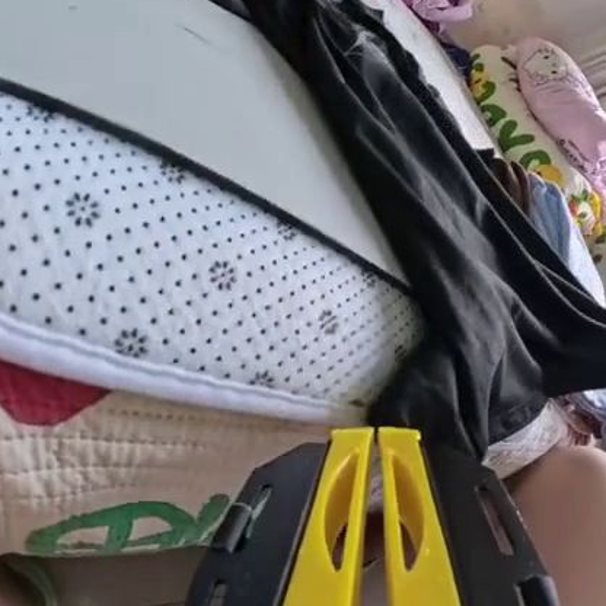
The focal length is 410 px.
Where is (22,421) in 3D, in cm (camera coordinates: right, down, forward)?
(-10.2, 3.4, 12.6)

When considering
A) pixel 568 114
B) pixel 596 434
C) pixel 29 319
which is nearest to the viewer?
pixel 29 319

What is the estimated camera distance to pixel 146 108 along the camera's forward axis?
164 millimetres

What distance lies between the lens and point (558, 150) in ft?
4.592

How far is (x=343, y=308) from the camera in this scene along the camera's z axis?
21.0 centimetres

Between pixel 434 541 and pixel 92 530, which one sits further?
pixel 92 530

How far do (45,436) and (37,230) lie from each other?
73 mm

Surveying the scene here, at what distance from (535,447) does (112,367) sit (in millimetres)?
508

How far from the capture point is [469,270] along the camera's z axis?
0.248 meters

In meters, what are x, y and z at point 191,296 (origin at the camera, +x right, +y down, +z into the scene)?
(-0.042, -0.004, 0.157)

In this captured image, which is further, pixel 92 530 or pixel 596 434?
pixel 596 434

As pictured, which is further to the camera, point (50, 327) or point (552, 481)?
point (552, 481)

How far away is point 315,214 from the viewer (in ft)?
0.696

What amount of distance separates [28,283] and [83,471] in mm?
82

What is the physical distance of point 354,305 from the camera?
0.217 m

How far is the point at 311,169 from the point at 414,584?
0.697 ft

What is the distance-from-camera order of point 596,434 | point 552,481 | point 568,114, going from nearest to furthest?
1. point 552,481
2. point 596,434
3. point 568,114

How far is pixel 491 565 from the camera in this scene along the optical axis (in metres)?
0.061

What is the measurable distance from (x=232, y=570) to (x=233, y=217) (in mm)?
140

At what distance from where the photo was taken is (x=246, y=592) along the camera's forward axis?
0.208ft

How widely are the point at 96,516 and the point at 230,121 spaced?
0.199 metres

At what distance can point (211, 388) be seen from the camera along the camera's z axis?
6.21 inches

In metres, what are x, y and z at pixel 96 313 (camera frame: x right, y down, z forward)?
(-0.070, 0.000, 0.132)
